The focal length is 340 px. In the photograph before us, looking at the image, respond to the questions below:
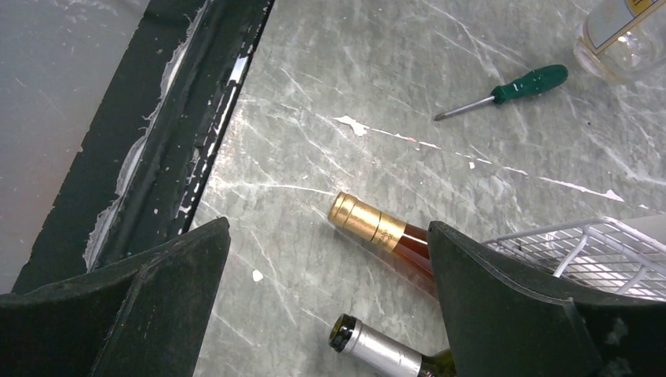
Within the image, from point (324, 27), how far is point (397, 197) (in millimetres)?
207

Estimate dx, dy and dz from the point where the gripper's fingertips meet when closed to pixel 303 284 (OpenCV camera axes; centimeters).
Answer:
(-2.7, 7.1, 16.4)

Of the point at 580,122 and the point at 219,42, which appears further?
the point at 580,122

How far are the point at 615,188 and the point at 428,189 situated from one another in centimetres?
21.6

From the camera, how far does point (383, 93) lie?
370mm

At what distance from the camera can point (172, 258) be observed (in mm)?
102

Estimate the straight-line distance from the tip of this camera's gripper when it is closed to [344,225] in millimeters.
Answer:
140

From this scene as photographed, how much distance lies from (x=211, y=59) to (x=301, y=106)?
0.107 metres

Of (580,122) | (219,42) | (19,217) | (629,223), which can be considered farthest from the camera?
(580,122)

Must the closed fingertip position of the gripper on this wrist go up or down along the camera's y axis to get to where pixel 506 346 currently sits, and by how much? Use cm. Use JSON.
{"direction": "down", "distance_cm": 1.9}

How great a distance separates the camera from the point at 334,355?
0.990 feet

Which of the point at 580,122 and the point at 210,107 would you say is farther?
the point at 580,122

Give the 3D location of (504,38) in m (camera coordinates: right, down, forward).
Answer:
(0.198, -0.178, 0.406)

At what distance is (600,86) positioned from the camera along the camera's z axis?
0.405 m

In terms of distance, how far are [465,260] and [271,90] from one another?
0.988ft

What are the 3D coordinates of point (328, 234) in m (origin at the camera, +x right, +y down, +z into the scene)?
(-0.010, 0.045, 0.327)

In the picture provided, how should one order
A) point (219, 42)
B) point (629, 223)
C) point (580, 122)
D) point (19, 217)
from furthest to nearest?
point (580, 122)
point (219, 42)
point (19, 217)
point (629, 223)

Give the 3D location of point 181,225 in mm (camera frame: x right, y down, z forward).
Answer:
(-146, 36, 313)

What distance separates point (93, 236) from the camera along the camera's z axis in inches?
11.76

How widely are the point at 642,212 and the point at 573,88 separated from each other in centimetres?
15.8

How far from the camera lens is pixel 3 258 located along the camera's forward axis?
0.287 meters

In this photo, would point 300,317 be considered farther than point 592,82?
No

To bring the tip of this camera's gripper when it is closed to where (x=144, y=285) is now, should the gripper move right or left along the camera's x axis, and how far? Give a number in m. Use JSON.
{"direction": "left", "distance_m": 0.045}

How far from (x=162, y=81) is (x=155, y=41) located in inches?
1.86

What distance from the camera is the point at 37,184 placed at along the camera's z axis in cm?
30.5

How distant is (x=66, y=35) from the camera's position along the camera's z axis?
341 mm

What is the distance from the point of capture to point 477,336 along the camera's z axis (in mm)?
95
